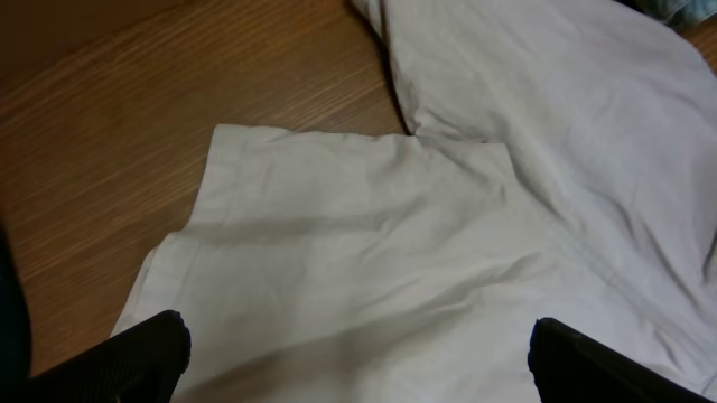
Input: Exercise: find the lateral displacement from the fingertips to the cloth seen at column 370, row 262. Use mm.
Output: 10 mm to the right
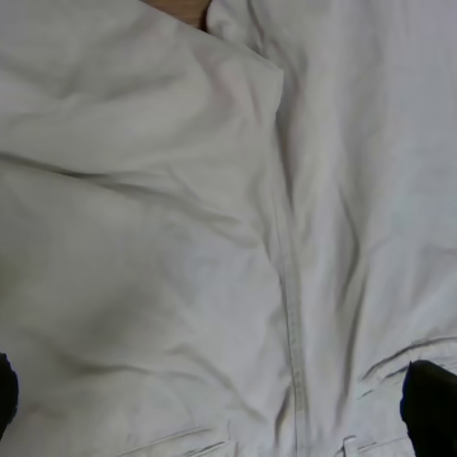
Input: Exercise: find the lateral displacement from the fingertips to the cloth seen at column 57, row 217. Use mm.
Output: 105 mm to the left
